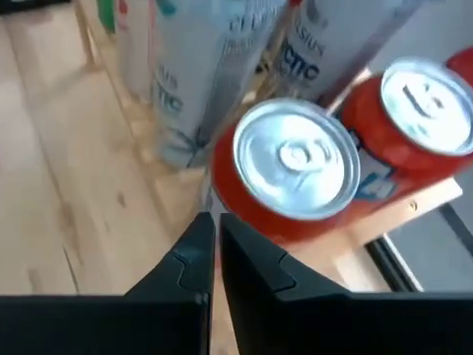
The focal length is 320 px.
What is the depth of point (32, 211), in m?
0.390
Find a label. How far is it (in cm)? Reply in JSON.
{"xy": [378, 185], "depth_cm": 16.6}
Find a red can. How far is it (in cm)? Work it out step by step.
Pixel: (414, 116)
Edges: (372, 77), (423, 186)
Apparent span = sqrt((423 - 372)^2 + (186 - 77)^2) = 120 px
Real span: about 6.0 cm
Depth = focal length * real span / apparent span = 320 * 6.0 / 120 = 16.0 cm
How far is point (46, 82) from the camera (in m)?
0.468
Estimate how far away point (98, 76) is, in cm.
48.3
